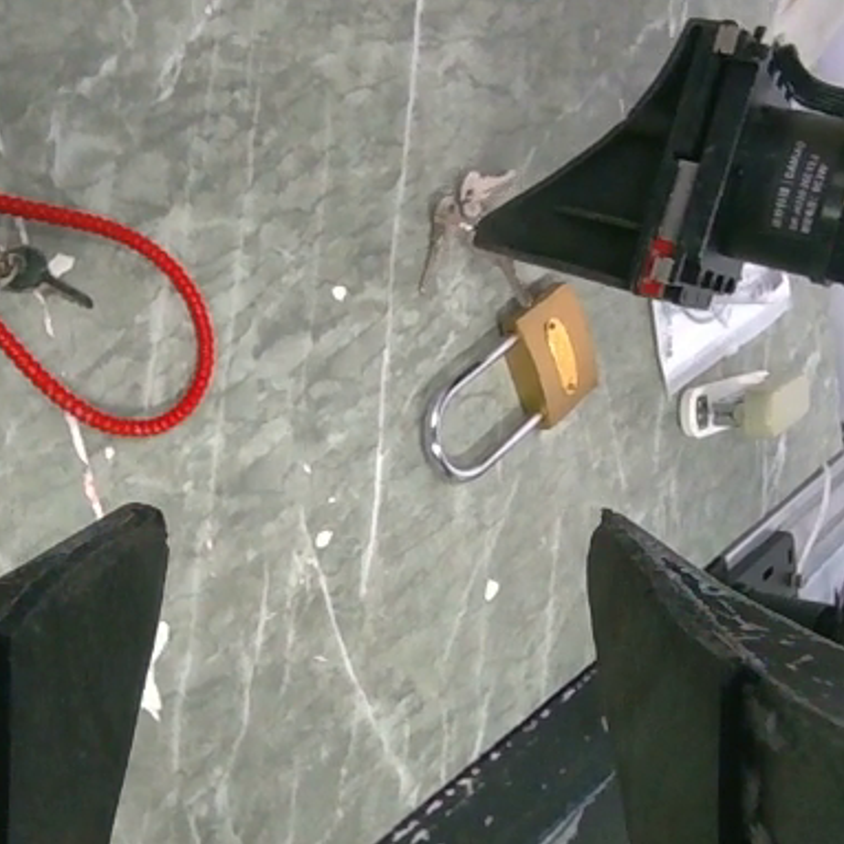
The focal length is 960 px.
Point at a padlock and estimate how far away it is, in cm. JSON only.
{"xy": [549, 351], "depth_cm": 44.3}
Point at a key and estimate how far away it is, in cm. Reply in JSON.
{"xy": [36, 276], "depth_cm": 28.2}
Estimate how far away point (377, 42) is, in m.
0.381
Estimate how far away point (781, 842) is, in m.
0.072
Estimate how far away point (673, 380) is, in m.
0.549
